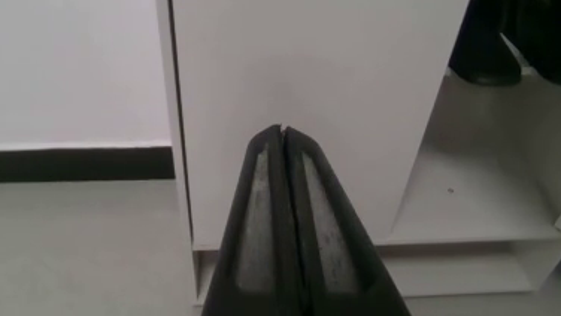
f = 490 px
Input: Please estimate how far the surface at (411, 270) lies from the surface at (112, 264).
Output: ~0.509 metres.
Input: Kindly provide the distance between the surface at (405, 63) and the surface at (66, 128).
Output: ~0.632 metres.
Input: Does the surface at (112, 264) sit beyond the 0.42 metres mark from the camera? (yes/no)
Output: Yes.
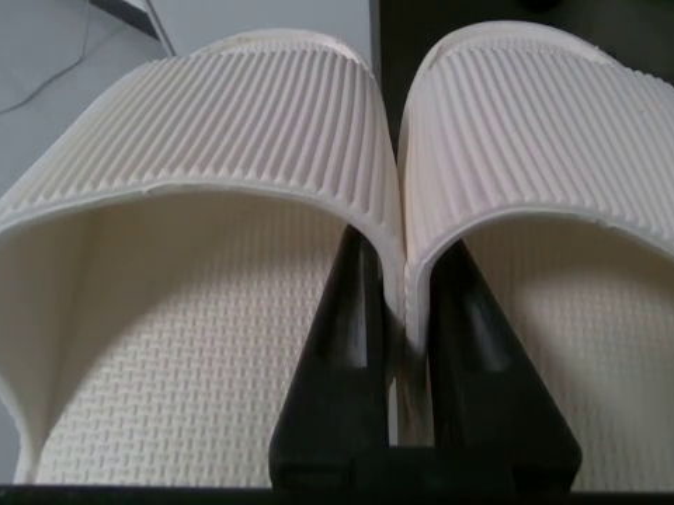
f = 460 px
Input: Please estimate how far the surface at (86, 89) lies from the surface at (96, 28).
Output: ~0.246 metres.
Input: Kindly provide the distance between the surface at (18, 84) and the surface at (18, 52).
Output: ~0.136 metres.
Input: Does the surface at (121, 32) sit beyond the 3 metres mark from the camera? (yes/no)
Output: No.
